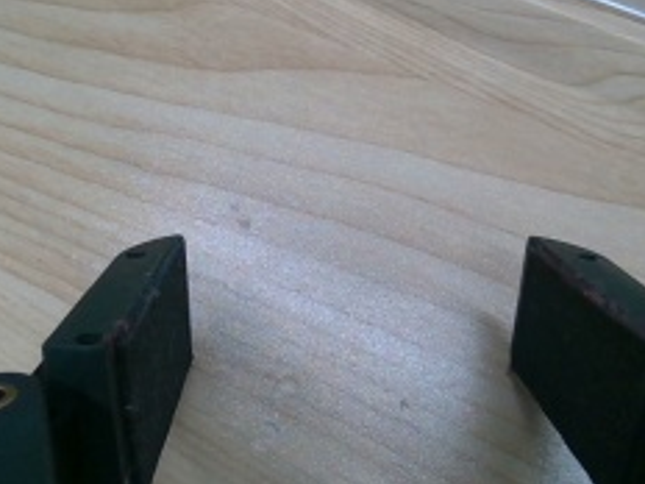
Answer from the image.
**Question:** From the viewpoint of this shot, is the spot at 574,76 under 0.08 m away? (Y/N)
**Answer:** N

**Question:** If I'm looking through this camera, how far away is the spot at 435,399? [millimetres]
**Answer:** It's 109 mm away.

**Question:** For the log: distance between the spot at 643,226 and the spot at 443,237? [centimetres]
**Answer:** Just about 4.3 cm.

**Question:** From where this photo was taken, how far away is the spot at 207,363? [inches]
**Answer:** I'd estimate 4.4 in.

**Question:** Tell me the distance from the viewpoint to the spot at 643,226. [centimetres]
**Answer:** I'd estimate 12.9 cm.

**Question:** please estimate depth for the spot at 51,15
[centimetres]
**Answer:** About 15.7 cm.

